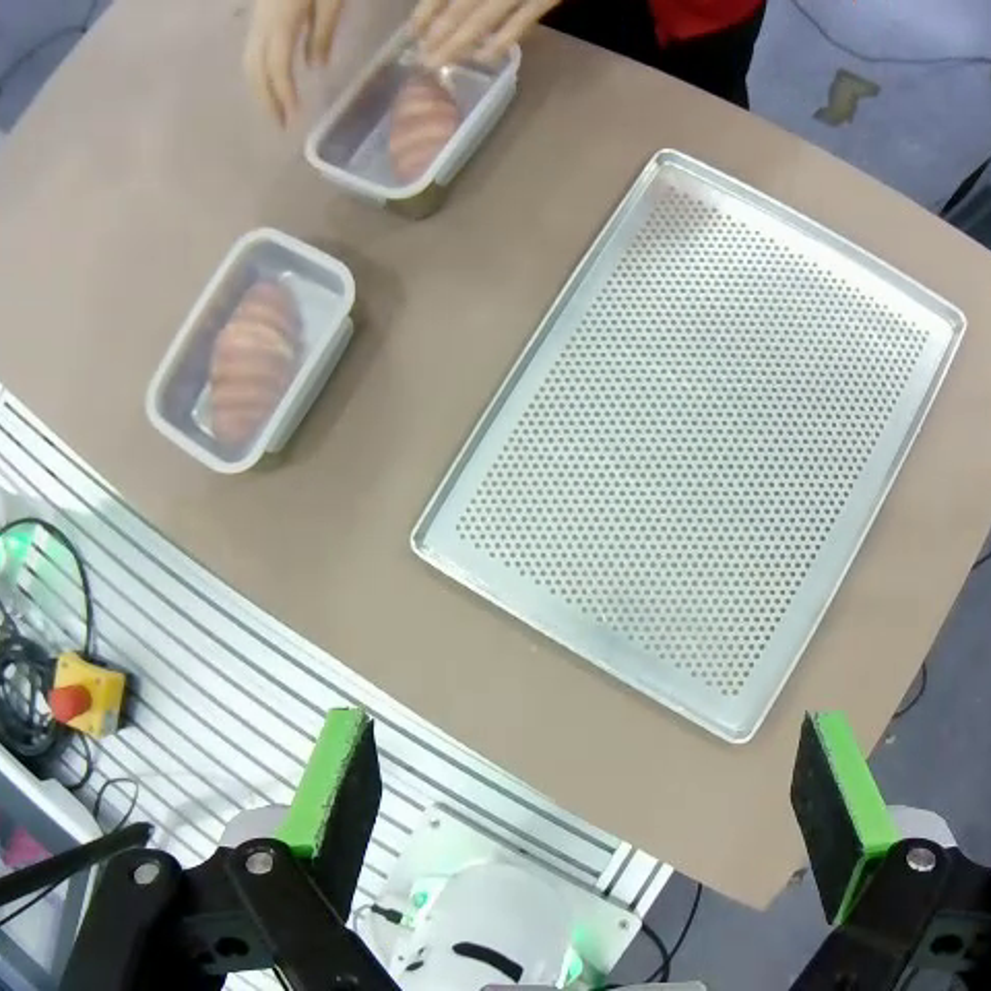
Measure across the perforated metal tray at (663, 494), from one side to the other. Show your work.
Real size ≈ 30.8 cm
Edges: (532, 339), (862, 537)
Apparent size = √((862 - 532)² + (537 - 339)²) = 385 px
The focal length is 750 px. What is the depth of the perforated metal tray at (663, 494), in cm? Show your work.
Depth = focal length · real size / apparent size = 750 · 30.8 / 385 = 60.0 cm
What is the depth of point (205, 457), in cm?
54.0
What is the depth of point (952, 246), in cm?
59.1
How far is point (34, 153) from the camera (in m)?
0.657
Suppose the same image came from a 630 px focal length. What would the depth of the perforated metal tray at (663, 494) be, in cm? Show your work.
Depth = focal length · real size / apparent size = 630 · 30.8 / 385 = 50.4 cm
